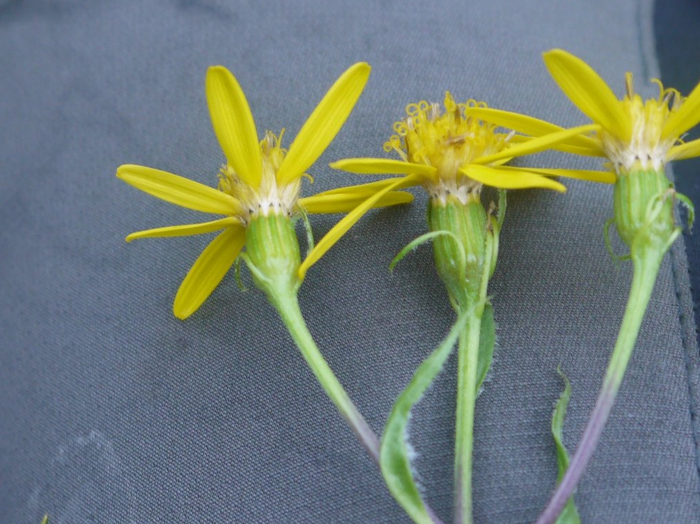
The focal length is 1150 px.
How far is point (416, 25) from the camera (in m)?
0.139
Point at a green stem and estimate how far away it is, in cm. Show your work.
Location: (321, 367)
Opposite edges: (274, 289), (376, 462)
Size in the image = √((376 − 274)² + (462 − 289)²) = 201 px
True size ≈ 1.8 cm
Distance from the camera = focal length × true size ÷ size in the image = 1150 × 1.8 ÷ 201 = 10.3 cm
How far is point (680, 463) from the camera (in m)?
0.110
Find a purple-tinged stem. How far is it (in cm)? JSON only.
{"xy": [597, 412], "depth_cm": 9.7}
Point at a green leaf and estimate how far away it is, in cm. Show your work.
Location: (402, 447)
Opposite edges: (416, 523), (460, 314)
Size in the image = √((460 − 416)² + (523 − 314)²) = 214 px
True size ≈ 1.7 cm
Distance from the camera = focal length × true size ÷ size in the image = 1150 × 1.7 ÷ 214 = 9.1 cm
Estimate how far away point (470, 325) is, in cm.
10.3
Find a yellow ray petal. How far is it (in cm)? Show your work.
Location: (533, 127)
Opposite edges: (467, 107), (600, 149)
Size in the image = √((600 − 467)² + (149 − 107)²) = 139 px
True size ≈ 1.3 cm
Distance from the camera = focal length × true size ÷ size in the image = 1150 × 1.3 ÷ 139 = 10.8 cm
